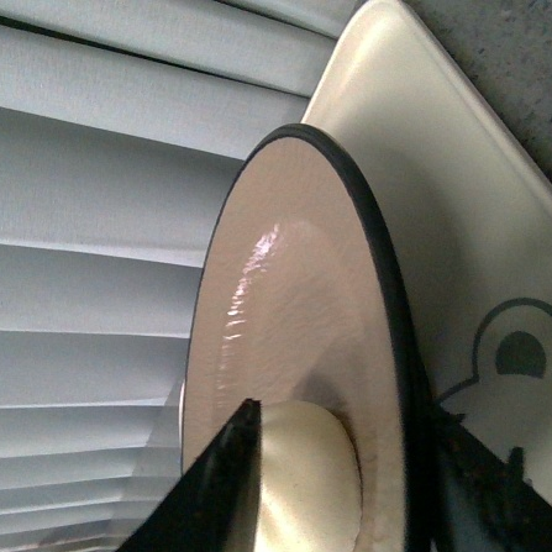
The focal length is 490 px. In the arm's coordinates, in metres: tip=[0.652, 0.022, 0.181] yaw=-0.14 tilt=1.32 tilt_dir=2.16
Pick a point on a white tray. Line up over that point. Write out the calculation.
White tray: at (499, 262)
Where the gripper would land: (325, 412)
Gap right in the image ≈ -0.007 m (measured in the arm's xy plane; from this camera angle, the point appears right of the landing spot)
Gap up in the image ≈ 0.044 m
Image right, in the arm's axes = (cos(yaw), sin(yaw)) = (cos(-0.14), sin(-0.14)) = (0.990, -0.140)
Image up, in the arm's axes = (-sin(yaw), cos(yaw)) = (0.140, 0.990)
Move = gap right × image right + gap up × image up = -0.007 × (0.990, -0.140) + 0.044 × (0.140, 0.990) = (-0.001, 0.045) m
Goal = tip + move = (0.652, 0.022) + (-0.001, 0.045) = (0.651, 0.067) m
Length of the move = √((-0.001)² + 0.045²) = 0.045 m
Lined up to begin with (within 0.02 m)? 0.045 ≥ 0.02, so no
